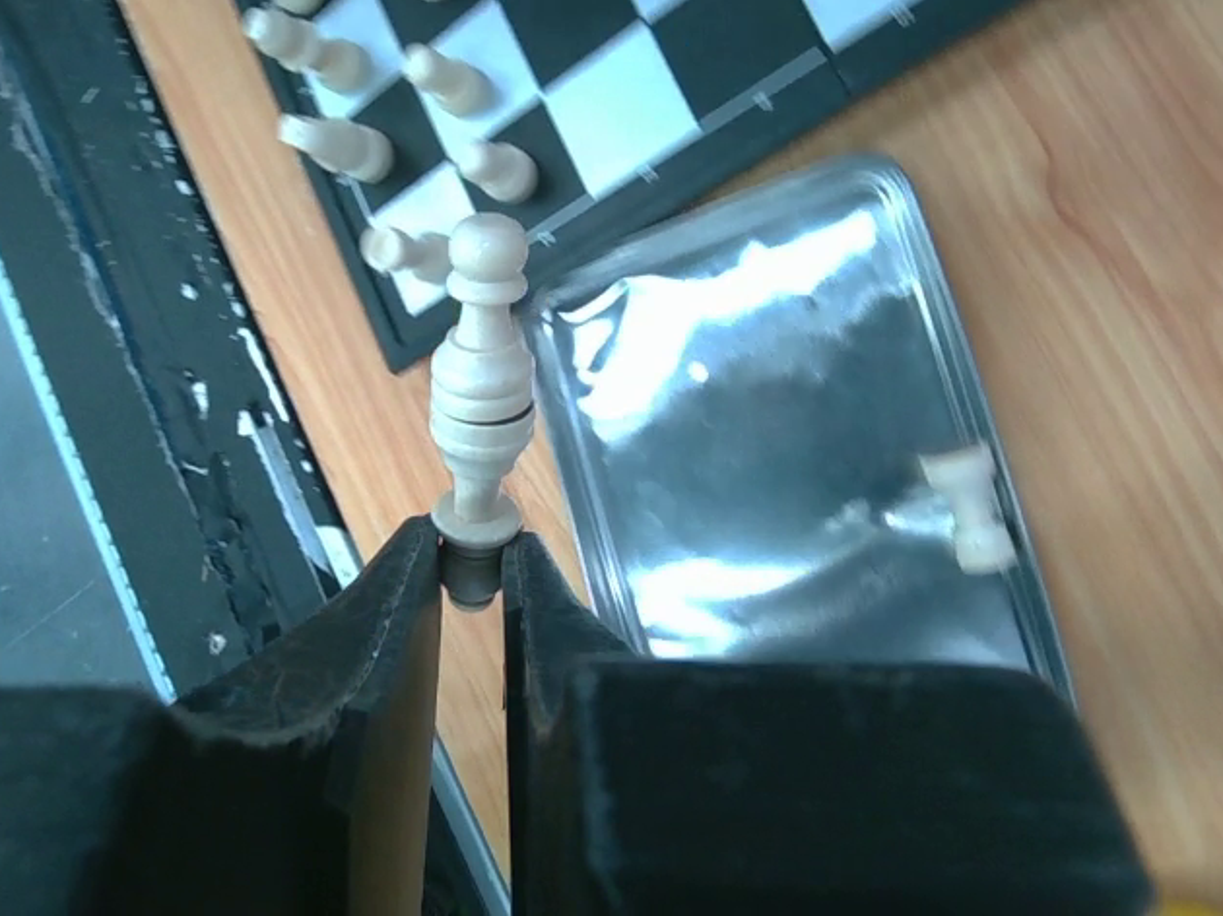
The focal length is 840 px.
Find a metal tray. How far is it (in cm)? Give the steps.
Location: (758, 373)
Edges: (580, 545), (988, 417)
Span in pixels = sqrt((988 - 580)^2 + (545 - 417)^2) = 428 px
Real span ≈ 12.3 cm
Depth = focal length * real span / span in pixels = 840 * 12.3 / 428 = 24.1 cm
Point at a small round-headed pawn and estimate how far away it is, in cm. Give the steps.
Location: (482, 412)
Edges: (431, 410), (534, 410)
Span in pixels = 534 - 431 = 103 px
Real span ≈ 1.5 cm
Depth = focal length * real span / span in pixels = 840 * 1.5 / 103 = 12.2 cm
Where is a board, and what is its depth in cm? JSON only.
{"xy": [661, 80], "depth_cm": 23.4}
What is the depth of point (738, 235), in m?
0.244
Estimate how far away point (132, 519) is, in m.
0.369
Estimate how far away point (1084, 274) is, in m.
0.211
